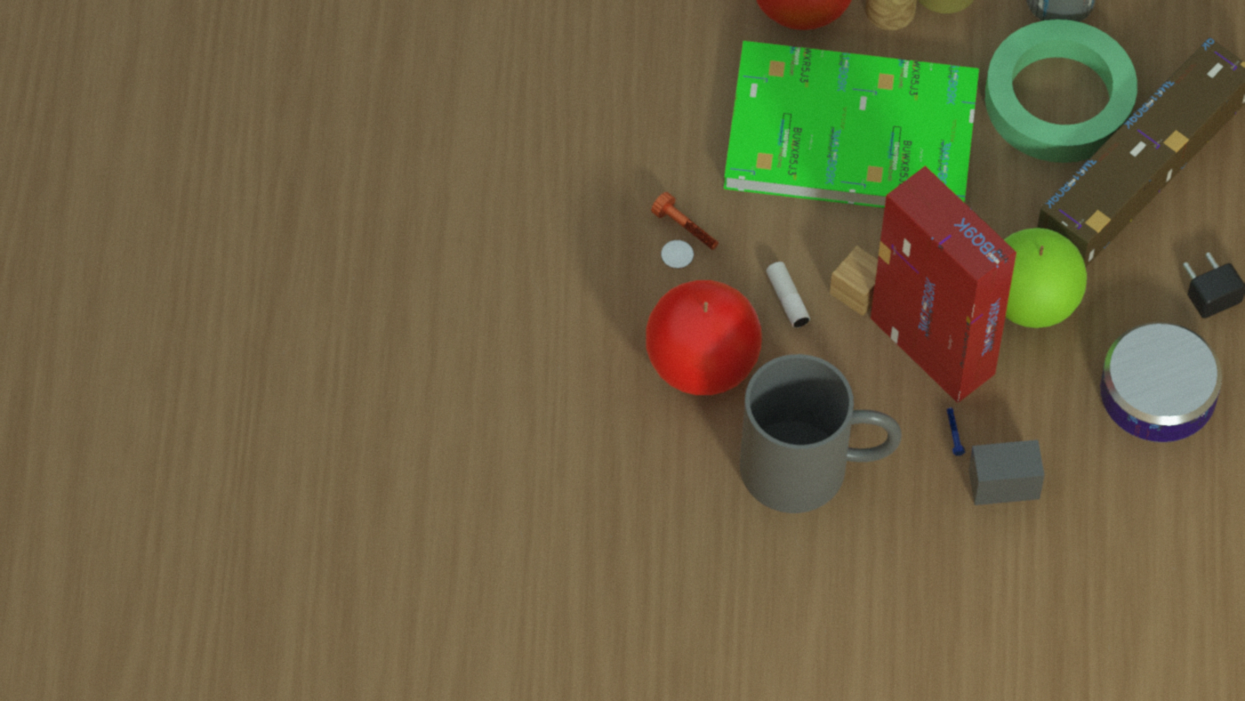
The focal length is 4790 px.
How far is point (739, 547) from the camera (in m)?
3.41
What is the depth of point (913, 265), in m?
3.39
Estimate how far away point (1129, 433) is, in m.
3.46
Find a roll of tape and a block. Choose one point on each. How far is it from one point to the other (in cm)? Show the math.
Roll of tape: pixel (1068, 46), depth ≈ 360.7 cm
Block: pixel (855, 280), depth ≈ 348.6 cm
Difference in the image plane ≈ 24.3 cm
Depth difference = 360.7 − 348.6 = 12.1 cm
Straight-line distance = √(difference in the image plane² + depth difference²) = √(24.3² + 12.1²) = 27.1 cm
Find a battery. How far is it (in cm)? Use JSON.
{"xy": [788, 294], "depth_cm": 349.7}
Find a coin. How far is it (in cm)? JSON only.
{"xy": [677, 254], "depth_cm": 352.6}
